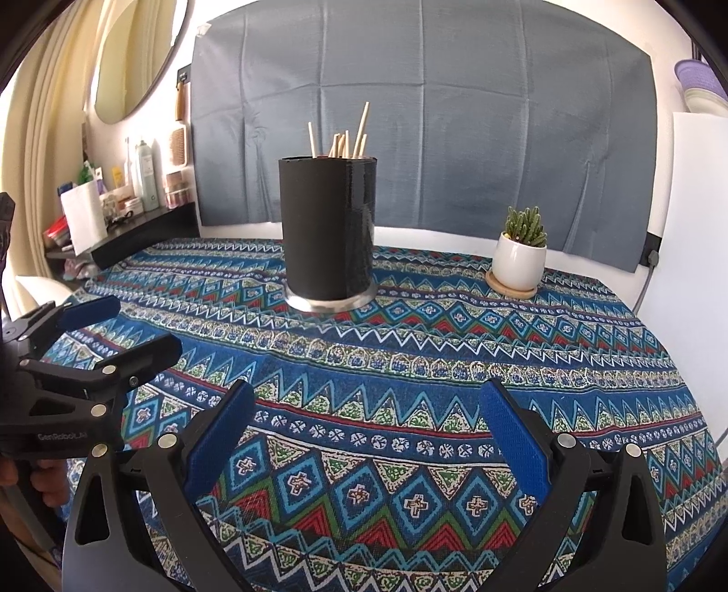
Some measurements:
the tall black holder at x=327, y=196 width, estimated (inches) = 3.8
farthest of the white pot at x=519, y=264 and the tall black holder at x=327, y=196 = white pot
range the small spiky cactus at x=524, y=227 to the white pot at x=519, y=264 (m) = 0.052
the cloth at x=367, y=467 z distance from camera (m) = 0.154
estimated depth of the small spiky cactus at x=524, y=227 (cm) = 32.0
